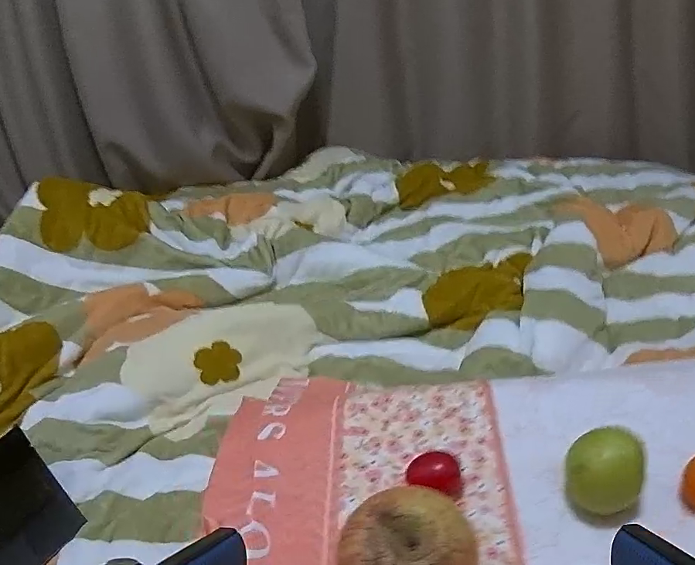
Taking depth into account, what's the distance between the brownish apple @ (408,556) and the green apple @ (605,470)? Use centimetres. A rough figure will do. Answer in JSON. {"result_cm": 13}
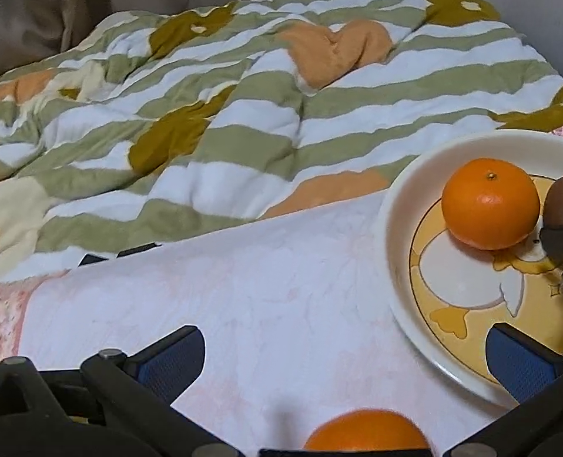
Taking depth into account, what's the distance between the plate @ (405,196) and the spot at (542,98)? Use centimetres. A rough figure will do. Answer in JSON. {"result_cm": 51}
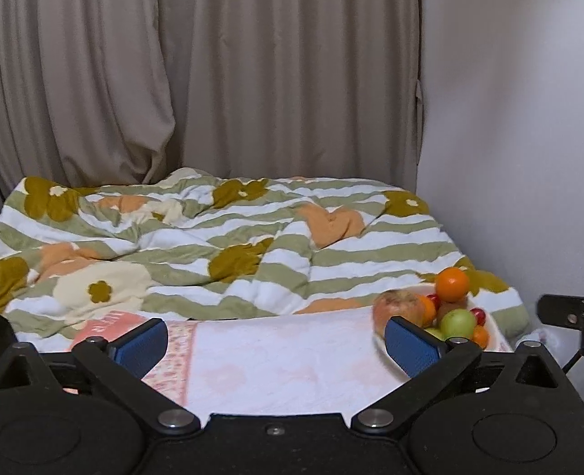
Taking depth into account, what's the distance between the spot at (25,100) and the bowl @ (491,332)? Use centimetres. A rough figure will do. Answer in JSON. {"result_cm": 183}
